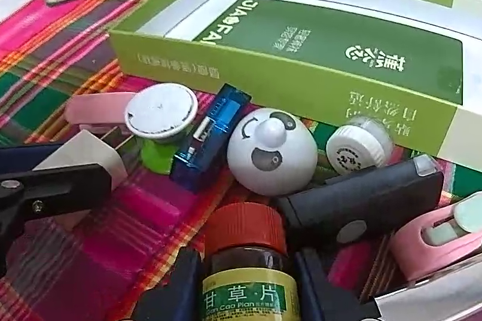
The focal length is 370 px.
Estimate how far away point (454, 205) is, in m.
0.125
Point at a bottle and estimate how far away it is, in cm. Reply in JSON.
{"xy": [250, 319], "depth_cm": 9.0}
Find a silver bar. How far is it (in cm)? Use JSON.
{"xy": [479, 281], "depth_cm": 11.4}
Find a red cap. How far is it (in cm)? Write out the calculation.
Position in the image: (234, 225)
Edge pixels: (205, 229), (284, 227)
Size in pixels = sqrt((284 - 205)^2 + (229 - 227)^2) = 79 px
Physical size ≈ 2.5 cm
Distance from the camera = focal length * physical size / size in pixels = 370 * 2.5 / 79 = 11.7 cm
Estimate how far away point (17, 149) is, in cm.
14.7
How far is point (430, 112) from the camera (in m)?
0.149
